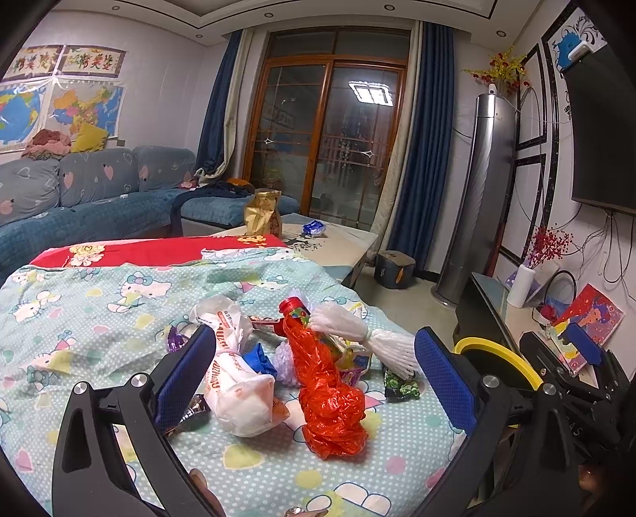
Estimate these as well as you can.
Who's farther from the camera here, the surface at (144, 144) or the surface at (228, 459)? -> The surface at (144, 144).
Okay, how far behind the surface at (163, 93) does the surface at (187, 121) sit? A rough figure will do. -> 2 feet.
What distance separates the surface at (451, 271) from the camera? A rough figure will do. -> 6 feet.
